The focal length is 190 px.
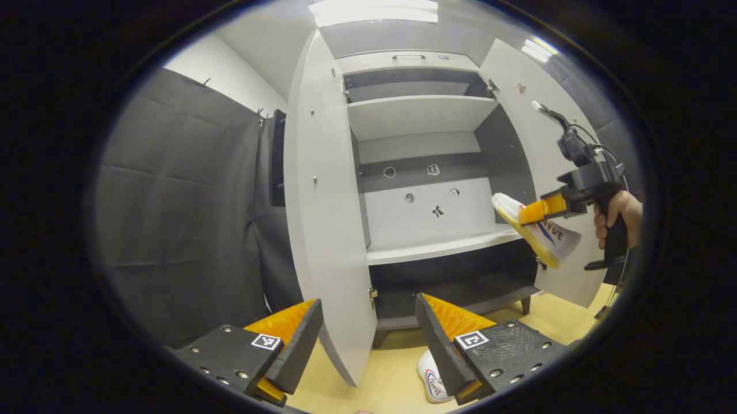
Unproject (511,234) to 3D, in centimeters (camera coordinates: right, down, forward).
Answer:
(35.4, 6.9, 35.3)

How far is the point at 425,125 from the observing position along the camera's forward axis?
2.051 feet

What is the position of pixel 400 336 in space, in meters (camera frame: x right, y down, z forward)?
(0.098, 0.434, 0.427)

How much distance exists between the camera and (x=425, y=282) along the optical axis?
60.3cm

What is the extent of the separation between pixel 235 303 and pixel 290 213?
0.83 meters

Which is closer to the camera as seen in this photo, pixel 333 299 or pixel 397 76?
pixel 333 299

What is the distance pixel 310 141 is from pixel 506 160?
0.62 meters

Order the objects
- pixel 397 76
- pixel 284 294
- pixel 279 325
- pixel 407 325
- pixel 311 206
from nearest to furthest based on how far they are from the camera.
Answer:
pixel 279 325 → pixel 311 206 → pixel 407 325 → pixel 397 76 → pixel 284 294

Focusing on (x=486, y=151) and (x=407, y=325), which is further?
(x=486, y=151)

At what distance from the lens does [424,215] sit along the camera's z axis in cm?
65.9

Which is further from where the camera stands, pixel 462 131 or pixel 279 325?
pixel 462 131

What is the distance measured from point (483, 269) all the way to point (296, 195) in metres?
0.71

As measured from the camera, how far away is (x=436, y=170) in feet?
2.18

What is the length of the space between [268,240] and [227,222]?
0.818ft

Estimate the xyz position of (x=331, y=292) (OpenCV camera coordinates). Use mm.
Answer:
(-42, 108, 191)

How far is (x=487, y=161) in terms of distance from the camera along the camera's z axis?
607 mm

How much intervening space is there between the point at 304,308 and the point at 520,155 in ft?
2.13

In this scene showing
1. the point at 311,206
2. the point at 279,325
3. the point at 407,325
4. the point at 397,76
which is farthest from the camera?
the point at 397,76

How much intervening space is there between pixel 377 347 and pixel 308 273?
448 millimetres

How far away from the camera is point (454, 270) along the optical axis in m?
0.60

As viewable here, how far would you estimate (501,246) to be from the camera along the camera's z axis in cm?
57.0

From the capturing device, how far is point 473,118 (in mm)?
549

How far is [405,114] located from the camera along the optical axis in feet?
1.80
